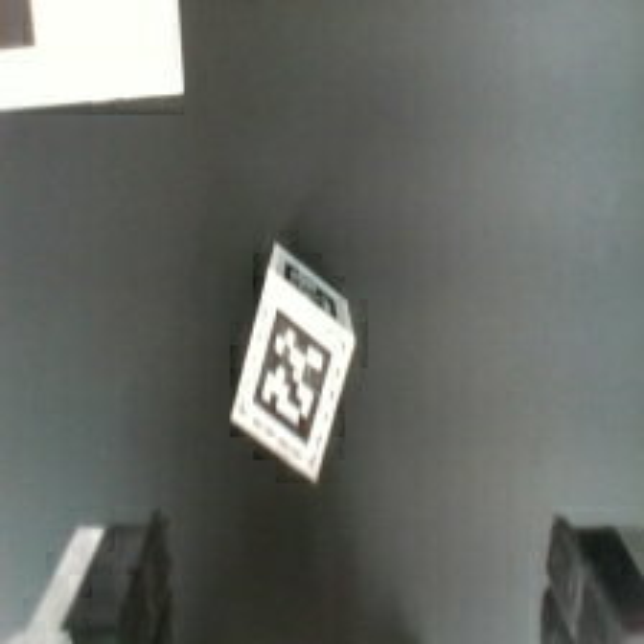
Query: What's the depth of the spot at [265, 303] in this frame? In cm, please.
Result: 14.5
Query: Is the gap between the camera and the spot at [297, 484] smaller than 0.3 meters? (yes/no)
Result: yes
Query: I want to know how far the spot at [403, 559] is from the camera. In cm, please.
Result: 19.1
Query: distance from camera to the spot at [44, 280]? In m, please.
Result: 0.171
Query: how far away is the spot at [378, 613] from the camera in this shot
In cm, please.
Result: 19.3
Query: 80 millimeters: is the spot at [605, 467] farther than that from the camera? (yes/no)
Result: yes
